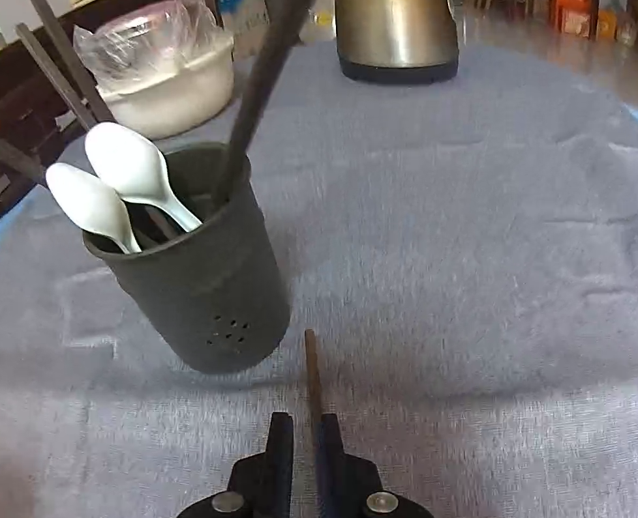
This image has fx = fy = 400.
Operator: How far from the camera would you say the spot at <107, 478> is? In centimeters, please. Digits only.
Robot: 17.3
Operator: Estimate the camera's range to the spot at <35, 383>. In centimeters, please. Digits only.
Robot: 22.3
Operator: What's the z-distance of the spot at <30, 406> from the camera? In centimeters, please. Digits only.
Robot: 21.0
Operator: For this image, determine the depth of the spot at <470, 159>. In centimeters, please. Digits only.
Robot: 32.4
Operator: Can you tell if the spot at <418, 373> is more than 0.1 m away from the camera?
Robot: Yes.
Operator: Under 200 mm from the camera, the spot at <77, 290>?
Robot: No.
